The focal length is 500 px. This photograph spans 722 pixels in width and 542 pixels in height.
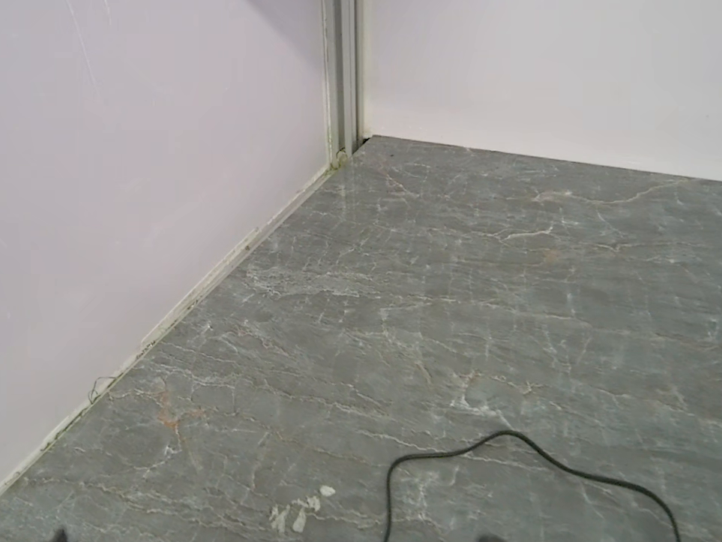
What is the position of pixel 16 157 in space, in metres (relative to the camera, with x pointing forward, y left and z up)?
(0.276, 0.211, 0.066)

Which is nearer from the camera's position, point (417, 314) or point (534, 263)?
point (417, 314)

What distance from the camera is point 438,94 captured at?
58.8 cm

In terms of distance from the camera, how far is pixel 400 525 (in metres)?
0.26

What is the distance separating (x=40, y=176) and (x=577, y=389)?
35.1cm

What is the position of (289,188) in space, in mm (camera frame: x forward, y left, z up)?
(572, 84, 88)

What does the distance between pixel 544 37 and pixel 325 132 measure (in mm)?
235

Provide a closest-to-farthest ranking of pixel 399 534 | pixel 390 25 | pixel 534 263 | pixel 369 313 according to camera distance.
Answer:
pixel 399 534, pixel 369 313, pixel 534 263, pixel 390 25

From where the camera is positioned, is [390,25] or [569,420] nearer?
[569,420]

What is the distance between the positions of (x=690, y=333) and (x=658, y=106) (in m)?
0.24

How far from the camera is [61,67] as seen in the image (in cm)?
29.3

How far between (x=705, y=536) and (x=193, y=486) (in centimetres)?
24.3

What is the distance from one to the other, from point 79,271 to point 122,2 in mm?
178

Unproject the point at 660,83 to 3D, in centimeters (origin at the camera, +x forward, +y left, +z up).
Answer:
(51.2, -25.2, 15.2)

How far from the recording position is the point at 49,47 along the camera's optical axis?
284 mm

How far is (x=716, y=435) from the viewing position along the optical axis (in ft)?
1.00

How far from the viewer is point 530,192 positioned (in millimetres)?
500

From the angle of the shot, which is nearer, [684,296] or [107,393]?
[107,393]

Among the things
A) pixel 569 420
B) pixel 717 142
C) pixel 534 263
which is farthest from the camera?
pixel 717 142

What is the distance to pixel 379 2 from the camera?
565mm

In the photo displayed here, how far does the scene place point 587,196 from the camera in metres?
0.49

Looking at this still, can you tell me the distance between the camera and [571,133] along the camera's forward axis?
1.824 feet

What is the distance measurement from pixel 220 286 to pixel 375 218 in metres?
0.16
